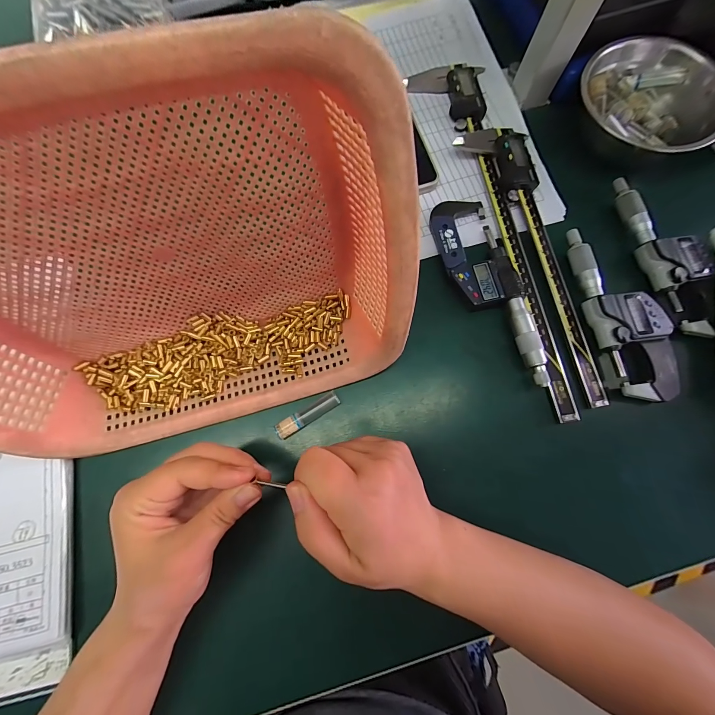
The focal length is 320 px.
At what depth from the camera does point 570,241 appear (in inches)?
11.33

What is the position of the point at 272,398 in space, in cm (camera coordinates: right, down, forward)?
(-6.9, 3.4, 25.8)

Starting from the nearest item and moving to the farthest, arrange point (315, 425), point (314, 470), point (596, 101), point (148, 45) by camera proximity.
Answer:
point (148, 45), point (314, 470), point (315, 425), point (596, 101)

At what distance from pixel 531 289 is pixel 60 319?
1.206 feet

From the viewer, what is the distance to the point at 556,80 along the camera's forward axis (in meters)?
0.316

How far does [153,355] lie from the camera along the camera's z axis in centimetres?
25.6

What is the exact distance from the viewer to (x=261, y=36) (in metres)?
0.088

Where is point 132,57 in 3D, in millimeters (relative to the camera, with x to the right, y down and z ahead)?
(-60, -80, 85)

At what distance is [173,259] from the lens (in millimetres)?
215

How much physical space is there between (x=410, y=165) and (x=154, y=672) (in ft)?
0.995

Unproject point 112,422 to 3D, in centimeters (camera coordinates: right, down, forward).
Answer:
(-19.7, 5.3, 25.5)

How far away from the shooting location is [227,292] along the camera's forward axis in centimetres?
24.8

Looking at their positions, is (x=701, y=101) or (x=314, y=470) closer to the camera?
(x=314, y=470)

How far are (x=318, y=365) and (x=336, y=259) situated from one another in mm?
86

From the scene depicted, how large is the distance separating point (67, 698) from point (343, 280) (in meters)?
0.295

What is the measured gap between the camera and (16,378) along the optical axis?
223 millimetres

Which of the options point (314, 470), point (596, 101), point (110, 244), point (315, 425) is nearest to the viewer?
point (314, 470)

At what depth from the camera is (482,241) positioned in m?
0.298

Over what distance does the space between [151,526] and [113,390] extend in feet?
0.461

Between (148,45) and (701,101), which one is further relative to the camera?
(701,101)

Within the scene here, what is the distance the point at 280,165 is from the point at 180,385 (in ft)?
0.606

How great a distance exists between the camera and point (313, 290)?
0.261 metres

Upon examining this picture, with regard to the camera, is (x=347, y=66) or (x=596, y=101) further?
(x=596, y=101)
